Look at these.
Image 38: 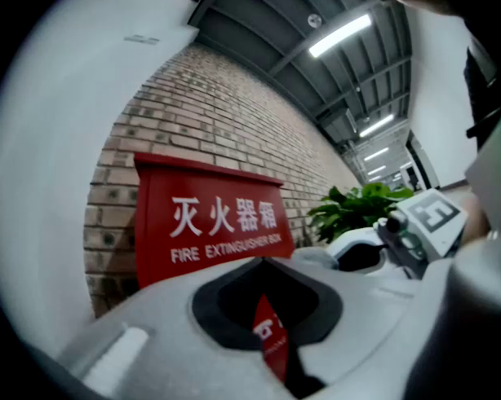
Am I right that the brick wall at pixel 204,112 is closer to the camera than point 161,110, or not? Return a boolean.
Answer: false
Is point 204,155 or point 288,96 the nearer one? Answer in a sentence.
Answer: Between point 204,155 and point 288,96, the one more in the foreground is point 204,155.
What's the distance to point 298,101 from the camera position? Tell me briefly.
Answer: The distance from the camera to point 298,101 is 192.9 cm.
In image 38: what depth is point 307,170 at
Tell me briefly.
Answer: The distance from the camera to point 307,170 is 104.0 cm.
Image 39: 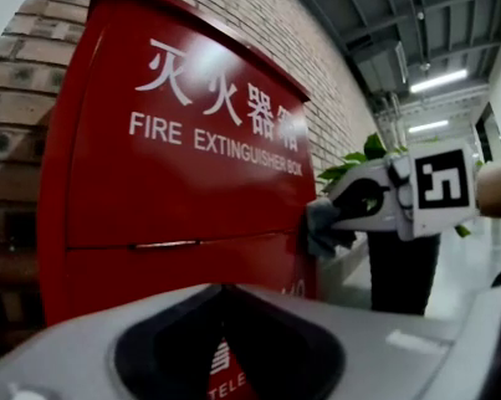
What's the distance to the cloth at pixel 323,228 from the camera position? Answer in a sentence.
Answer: The camera is separated from the cloth at pixel 323,228 by 25.0 cm.
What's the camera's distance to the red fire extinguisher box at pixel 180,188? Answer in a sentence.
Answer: The scene depth at the red fire extinguisher box at pixel 180,188 is 13.1 cm.
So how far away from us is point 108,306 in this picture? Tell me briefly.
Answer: The image puts point 108,306 at a depth of 8.7 cm.
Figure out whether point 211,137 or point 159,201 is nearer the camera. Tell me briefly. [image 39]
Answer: Depth-wise, of point 159,201 and point 211,137, the nearer is point 159,201.
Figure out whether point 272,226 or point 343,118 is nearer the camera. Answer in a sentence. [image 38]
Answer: Looking at point 343,118 and point 272,226, the camera sits closer to point 272,226.
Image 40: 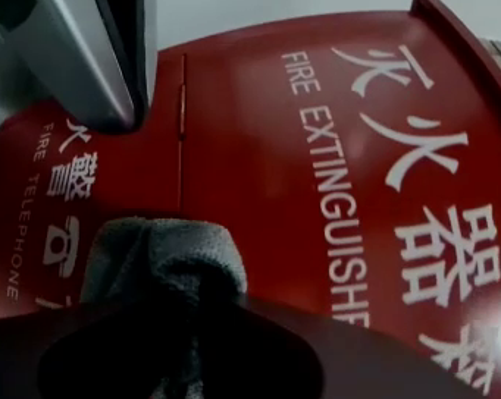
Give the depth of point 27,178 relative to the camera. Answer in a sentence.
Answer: The estimated depth of point 27,178 from the camera is 14.8 cm.
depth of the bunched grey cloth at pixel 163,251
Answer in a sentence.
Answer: Relative to the camera, the bunched grey cloth at pixel 163,251 sits at a depth of 9.5 cm.
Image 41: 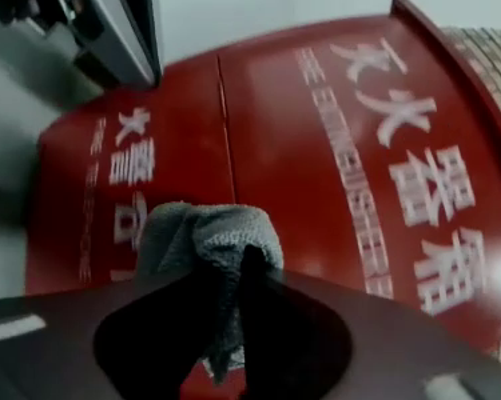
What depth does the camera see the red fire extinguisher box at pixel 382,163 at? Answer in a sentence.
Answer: The range from the camera to the red fire extinguisher box at pixel 382,163 is 12.9 cm.
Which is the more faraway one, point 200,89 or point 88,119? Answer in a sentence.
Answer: As for point 200,89 and point 88,119, the farther away is point 88,119.
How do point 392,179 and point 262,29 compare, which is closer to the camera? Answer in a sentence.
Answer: The nearer to the camera, of point 392,179 and point 262,29, is point 392,179.
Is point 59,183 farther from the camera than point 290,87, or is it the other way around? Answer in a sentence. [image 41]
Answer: Of point 59,183 and point 290,87, the one sitting further away is point 59,183.
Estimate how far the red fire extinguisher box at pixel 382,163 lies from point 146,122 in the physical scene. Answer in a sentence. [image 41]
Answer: The segment joining point 146,122 and the red fire extinguisher box at pixel 382,163 has a length of 21.6 cm.
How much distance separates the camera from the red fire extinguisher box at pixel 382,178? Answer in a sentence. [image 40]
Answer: The camera sees the red fire extinguisher box at pixel 382,178 at a depth of 11.4 cm.
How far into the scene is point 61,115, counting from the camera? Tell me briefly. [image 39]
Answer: Along the camera's viewing axis, point 61,115 is 7.1 cm out.
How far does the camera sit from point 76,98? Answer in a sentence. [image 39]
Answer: From where the picture was taken, point 76,98 is about 7.7 cm away.
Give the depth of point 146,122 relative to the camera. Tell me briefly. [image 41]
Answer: The range from the camera to point 146,122 is 18.2 cm.
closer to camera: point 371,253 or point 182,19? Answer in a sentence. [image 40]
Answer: Comparing point 371,253 and point 182,19, the smaller distance from the camera belongs to point 371,253.
